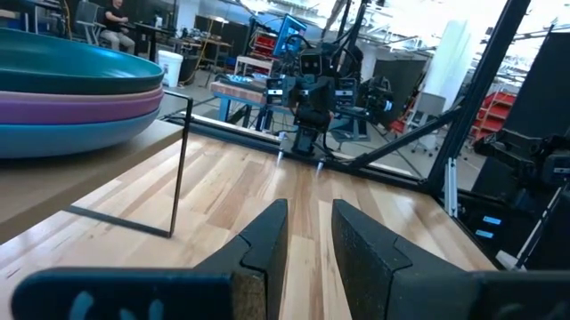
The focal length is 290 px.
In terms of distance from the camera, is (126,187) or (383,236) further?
(126,187)

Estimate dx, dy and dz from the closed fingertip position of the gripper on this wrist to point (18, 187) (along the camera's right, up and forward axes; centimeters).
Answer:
(-15.2, 0.6, 4.2)

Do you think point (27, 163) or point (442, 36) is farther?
point (442, 36)

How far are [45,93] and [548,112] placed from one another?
1.413 meters

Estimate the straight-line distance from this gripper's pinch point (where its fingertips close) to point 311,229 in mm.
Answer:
370

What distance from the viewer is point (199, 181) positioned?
523 mm

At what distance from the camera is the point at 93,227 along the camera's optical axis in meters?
0.346

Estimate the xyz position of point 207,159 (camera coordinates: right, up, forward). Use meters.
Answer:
(-0.171, 0.007, 0.624)

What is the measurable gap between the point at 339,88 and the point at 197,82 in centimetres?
390.5

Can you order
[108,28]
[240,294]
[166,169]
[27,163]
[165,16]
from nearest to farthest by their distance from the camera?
1. [240,294]
2. [27,163]
3. [166,169]
4. [108,28]
5. [165,16]

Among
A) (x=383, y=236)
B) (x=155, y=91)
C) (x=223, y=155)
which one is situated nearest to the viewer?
(x=383, y=236)

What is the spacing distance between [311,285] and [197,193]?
0.807 feet

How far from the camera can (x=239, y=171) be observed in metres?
0.609

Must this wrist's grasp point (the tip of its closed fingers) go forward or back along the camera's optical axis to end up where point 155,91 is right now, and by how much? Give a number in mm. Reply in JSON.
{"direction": "forward", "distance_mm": 102}

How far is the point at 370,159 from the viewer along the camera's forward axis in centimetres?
76.3

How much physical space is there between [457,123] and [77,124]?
777 millimetres

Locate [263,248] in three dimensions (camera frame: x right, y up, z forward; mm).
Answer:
(-6, -20, 67)

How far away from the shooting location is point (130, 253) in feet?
1.061

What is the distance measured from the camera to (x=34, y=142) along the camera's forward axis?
152 millimetres

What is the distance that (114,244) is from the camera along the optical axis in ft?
1.083

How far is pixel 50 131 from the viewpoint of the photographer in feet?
0.500

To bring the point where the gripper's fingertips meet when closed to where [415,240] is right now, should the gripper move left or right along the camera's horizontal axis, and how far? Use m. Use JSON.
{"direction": "right", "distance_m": 0.221}

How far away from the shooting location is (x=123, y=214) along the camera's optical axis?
38.3cm

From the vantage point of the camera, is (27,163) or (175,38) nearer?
(27,163)

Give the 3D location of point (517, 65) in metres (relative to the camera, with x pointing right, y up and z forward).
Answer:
(2.777, 1.176, 3.441)

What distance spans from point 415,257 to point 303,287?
0.305 meters

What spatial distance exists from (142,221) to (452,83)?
461.3 centimetres
